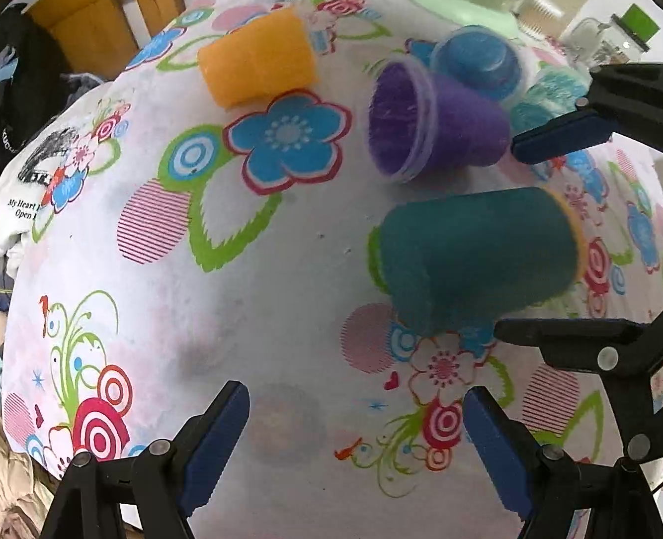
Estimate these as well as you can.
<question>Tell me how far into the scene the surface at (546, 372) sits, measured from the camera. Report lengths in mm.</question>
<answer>around 158 mm</answer>
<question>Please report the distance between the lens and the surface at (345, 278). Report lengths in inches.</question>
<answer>around 6.6 in</answer>
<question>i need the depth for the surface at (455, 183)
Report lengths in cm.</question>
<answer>around 19.1 cm</answer>
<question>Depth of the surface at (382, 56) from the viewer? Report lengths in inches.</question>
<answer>around 8.9 in</answer>
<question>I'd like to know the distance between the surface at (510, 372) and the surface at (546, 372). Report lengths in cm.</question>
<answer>around 3.3 cm</answer>
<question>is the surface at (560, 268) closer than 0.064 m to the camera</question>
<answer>no</answer>
